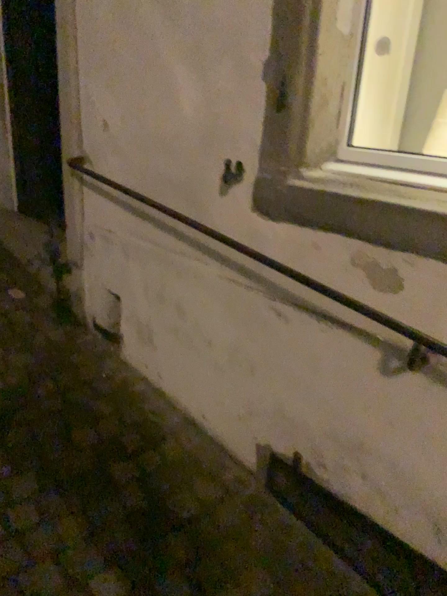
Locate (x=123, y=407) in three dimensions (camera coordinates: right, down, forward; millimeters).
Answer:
(-379, 443, 1908)

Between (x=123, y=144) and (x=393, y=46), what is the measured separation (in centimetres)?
104

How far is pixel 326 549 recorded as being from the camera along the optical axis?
4.85 ft

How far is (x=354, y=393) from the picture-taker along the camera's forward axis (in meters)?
1.33

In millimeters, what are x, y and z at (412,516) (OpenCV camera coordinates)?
(482, 573, 1271)

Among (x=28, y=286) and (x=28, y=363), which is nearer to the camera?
(x=28, y=363)

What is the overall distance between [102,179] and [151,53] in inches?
22.4

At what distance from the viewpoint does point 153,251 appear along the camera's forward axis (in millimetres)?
1885

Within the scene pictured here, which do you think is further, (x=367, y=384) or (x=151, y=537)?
(x=151, y=537)

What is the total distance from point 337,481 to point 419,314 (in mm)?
568

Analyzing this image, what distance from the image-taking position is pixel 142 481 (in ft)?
5.26

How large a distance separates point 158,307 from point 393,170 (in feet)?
3.22

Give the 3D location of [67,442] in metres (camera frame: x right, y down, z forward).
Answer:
(-0.53, 0.52, 1.72)

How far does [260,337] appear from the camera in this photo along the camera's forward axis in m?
1.54

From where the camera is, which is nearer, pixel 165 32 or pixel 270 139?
pixel 270 139

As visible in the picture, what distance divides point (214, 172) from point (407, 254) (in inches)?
27.2

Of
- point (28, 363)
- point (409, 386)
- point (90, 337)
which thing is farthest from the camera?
point (90, 337)

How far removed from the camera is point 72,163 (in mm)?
2164

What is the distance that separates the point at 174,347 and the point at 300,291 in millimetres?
657

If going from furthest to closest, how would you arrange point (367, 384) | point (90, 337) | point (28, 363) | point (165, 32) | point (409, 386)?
point (90, 337), point (28, 363), point (165, 32), point (367, 384), point (409, 386)

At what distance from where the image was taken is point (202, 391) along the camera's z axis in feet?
5.94

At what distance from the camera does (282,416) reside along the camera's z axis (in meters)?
1.55

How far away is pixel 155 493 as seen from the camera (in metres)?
1.57
